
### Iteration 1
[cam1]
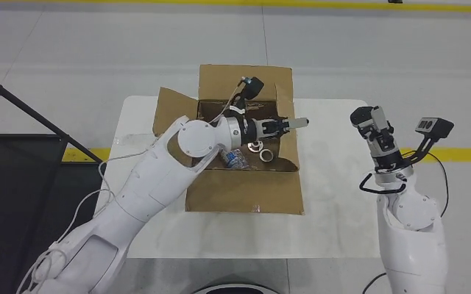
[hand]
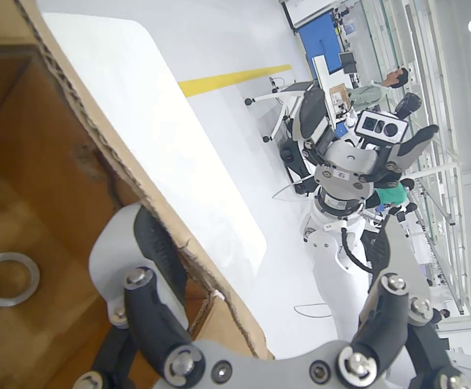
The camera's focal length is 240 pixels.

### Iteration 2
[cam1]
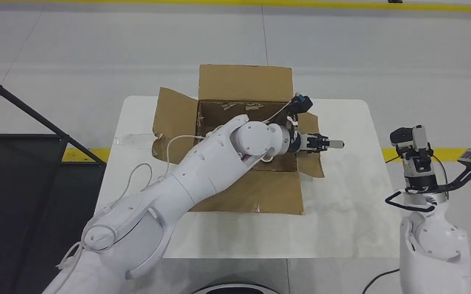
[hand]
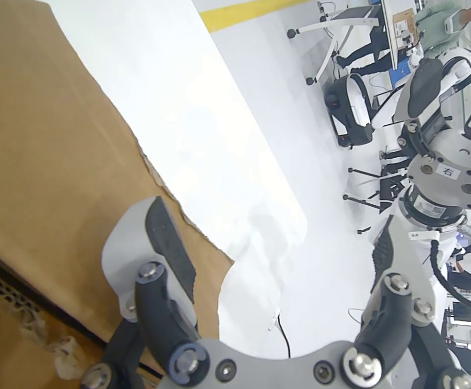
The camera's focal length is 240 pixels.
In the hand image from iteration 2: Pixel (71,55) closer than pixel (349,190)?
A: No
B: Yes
B

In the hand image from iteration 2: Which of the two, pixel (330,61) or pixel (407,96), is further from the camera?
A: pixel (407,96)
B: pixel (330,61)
B

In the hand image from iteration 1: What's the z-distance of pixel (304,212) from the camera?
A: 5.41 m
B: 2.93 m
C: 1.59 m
B

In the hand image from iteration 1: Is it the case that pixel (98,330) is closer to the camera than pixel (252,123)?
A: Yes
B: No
A

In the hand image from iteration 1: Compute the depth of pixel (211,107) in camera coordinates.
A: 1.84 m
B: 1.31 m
A

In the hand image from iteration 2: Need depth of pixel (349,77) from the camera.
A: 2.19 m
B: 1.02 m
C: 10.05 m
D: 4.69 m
A

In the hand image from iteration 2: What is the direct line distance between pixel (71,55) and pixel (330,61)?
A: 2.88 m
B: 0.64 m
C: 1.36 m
A

